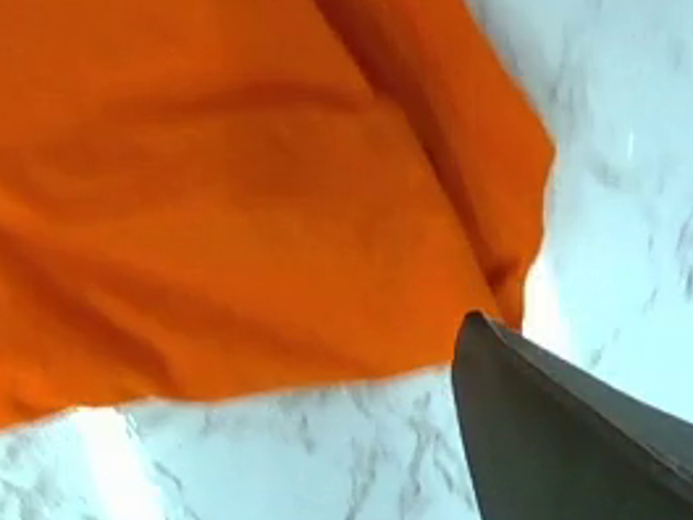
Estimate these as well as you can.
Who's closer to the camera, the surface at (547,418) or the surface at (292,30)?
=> The surface at (547,418).
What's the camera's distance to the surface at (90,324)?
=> 26.0 centimetres.
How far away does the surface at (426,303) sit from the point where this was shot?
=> 24.8 centimetres.
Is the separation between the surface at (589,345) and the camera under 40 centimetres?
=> Yep.
